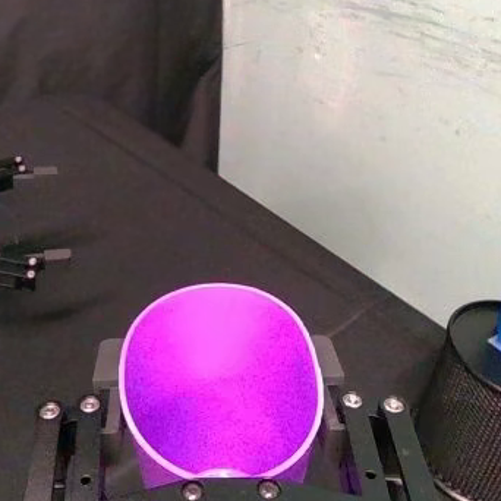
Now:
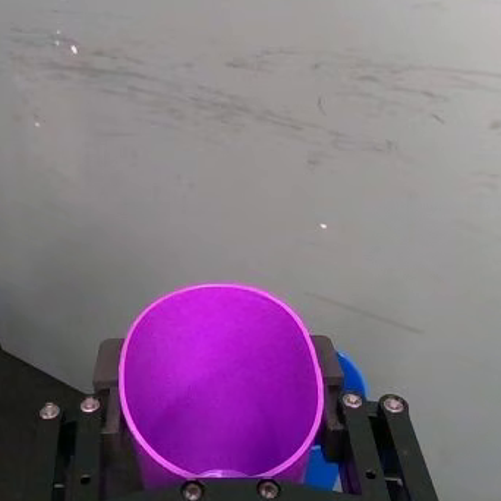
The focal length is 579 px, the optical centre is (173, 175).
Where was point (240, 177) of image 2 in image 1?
out of view
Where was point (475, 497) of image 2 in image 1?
out of view
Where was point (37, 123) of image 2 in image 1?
[317, 55]
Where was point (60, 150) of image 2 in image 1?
[333, 82]
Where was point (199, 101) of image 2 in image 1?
[490, 54]
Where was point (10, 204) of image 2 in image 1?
[268, 124]
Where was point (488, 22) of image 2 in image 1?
out of view
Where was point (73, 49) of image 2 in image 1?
out of view
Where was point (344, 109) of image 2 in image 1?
out of view
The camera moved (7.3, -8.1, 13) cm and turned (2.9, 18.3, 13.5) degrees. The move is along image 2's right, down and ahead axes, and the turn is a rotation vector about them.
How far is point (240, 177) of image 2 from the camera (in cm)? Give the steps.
In image 1: out of view, so can't triangulate
Depth ≈ 61.3 cm
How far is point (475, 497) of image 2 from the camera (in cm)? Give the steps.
In image 1: out of view, so can't triangulate
Depth ≈ 60.9 cm
